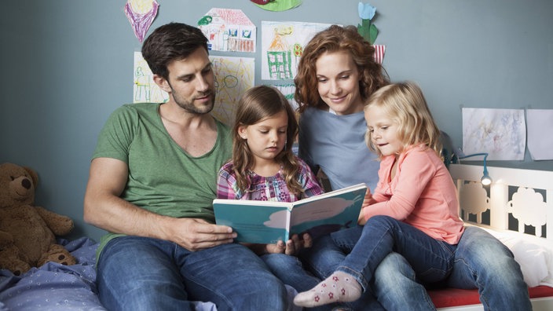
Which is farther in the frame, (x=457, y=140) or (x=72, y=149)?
(x=457, y=140)

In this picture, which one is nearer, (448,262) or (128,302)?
(128,302)

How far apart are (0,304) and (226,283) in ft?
1.70

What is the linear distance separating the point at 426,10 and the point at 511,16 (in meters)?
0.46

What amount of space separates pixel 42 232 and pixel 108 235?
0.30 meters

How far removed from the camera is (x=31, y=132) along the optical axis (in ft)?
5.63

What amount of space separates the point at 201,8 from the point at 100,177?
30.6 inches

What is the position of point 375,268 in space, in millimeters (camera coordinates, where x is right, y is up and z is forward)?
(259, -296, 1282)

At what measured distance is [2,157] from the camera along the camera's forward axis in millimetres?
1697

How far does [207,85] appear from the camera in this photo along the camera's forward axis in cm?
161

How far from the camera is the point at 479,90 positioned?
2.27 meters

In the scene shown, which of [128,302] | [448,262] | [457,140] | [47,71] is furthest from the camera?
[457,140]

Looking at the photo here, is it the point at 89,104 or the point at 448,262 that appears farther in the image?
the point at 89,104

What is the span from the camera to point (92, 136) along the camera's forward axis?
70.5 inches

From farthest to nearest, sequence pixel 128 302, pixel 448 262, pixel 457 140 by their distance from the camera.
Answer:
pixel 457 140 → pixel 448 262 → pixel 128 302

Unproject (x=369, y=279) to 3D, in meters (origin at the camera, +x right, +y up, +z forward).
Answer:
(0.24, -0.32, 1.26)

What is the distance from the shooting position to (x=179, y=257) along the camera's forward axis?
4.58 feet

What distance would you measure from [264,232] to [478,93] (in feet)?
4.69

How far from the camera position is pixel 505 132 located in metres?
2.29

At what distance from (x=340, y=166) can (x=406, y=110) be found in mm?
361

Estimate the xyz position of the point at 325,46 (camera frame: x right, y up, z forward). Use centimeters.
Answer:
(17, 38, 169)

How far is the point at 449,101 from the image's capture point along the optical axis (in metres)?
2.23

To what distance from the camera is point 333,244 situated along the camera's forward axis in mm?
1519
